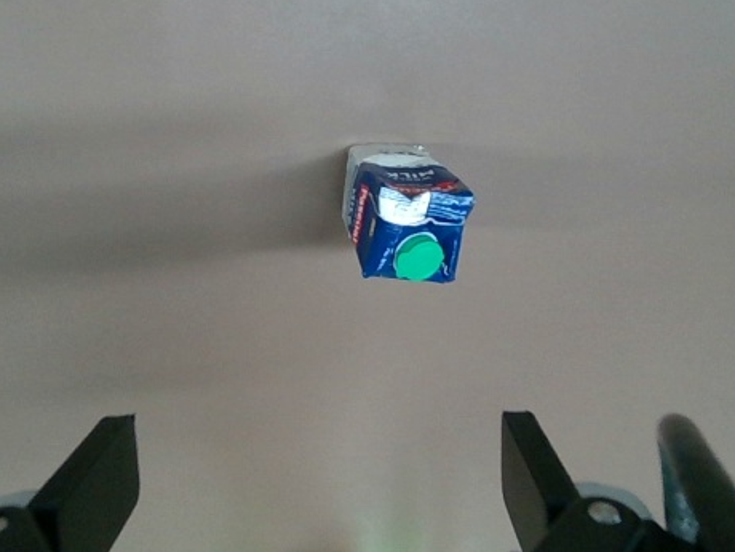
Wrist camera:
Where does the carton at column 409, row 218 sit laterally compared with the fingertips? 1.8 inches to the right
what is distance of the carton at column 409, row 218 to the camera Approximately 15.7 inches
